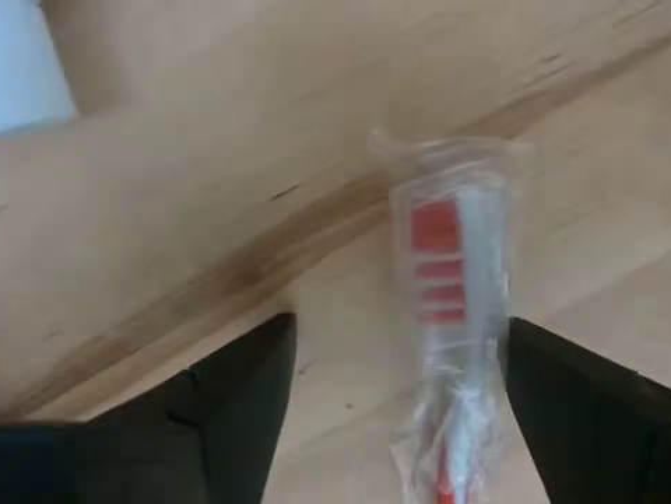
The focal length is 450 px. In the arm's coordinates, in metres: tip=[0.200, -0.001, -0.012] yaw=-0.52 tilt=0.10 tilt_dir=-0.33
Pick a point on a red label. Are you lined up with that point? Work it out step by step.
Red label: at (453, 266)
Spot straight below the gripper: (403, 328)
Error right in the picture ≈ 0.011 m
Error up in the picture ≈ 0.018 m
Picture right, in the arm's axes = (cos(yaw), sin(yaw)) = (cos(-0.52), sin(-0.52)) = (0.868, -0.497)
Picture up, in the arm's axes = (-sin(yaw), cos(yaw)) = (0.497, 0.868)
Move = error right × picture right + error up × picture up = 0.011 × (0.868, -0.497) + 0.018 × (0.497, 0.868) = (0.018, 0.010) m
Target = tip + move = (0.200, -0.001) + (0.018, 0.010) = (0.218, 0.009) m
Distance to move = √(0.018² + 0.010²) = 0.021 m
Lined up (within 0.02 m)? 0.021 ≥ 0.02, so no
